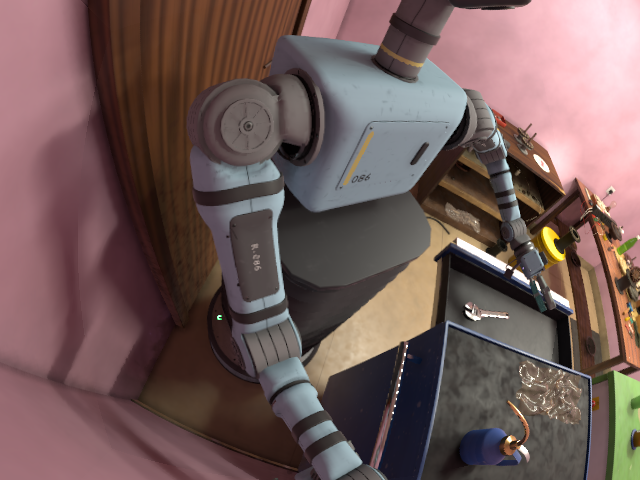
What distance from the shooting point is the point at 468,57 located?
1.755m

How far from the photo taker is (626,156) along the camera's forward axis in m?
1.666

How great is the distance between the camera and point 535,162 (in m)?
1.743

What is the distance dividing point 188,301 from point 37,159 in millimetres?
1123

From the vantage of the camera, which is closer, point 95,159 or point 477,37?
point 95,159

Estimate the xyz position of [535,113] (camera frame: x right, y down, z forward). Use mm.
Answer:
(1674, -982, 1848)

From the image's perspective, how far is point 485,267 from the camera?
834 millimetres

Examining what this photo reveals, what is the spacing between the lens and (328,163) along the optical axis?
361 mm

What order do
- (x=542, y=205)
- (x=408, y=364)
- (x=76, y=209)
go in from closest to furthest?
(x=76, y=209), (x=408, y=364), (x=542, y=205)

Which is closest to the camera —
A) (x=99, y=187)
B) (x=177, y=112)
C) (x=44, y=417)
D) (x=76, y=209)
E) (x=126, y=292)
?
(x=44, y=417)

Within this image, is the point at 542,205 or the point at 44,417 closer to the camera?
the point at 44,417

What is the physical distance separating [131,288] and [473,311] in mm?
990

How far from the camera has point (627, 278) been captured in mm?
1316

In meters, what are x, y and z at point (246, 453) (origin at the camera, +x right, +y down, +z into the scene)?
(-0.310, 0.901, 1.061)

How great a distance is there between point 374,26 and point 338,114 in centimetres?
208.5

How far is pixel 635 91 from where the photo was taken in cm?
126.6

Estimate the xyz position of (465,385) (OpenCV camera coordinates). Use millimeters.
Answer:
(315, 315, 566)

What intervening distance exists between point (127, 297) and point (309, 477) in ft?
2.318

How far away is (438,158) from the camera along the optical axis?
2.182m

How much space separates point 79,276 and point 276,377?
0.476m

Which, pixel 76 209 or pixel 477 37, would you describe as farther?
pixel 477 37

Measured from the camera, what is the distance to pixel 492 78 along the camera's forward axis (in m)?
1.800

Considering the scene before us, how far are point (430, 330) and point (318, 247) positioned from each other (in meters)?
0.392
